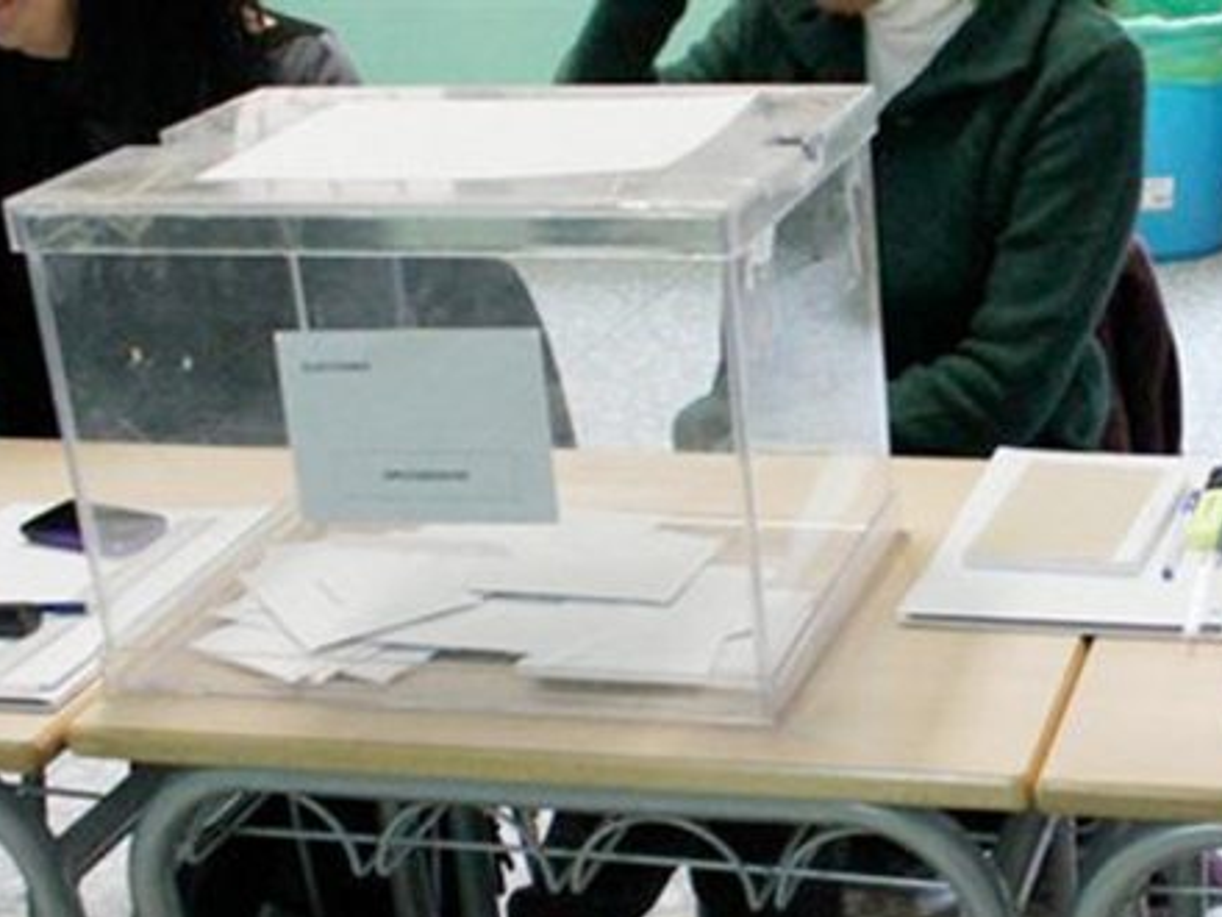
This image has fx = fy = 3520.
> Depth estimate for the transparent ballot box at <476, 395>, please. Report lengths in metres. Roughly is fine.
Roughly 2.3 meters
> Which of the spot at pixel <131, 229> and the spot at pixel <6, 312> is at the front, depth-wise?
The spot at pixel <131, 229>
> How far from the camera would you say the wooden tabletop at <815, 754> is (metres)? Roughly is fine.
Roughly 2.3 meters
> Estimate how far from the lens the spot at pixel <565, 215> is. Report lengths in metres. Roughly is fine.
Roughly 2.3 meters
> What's the depth of the spot at pixel <68, 826> in this frame (metres)? Roughly is fine.
Roughly 2.5 meters
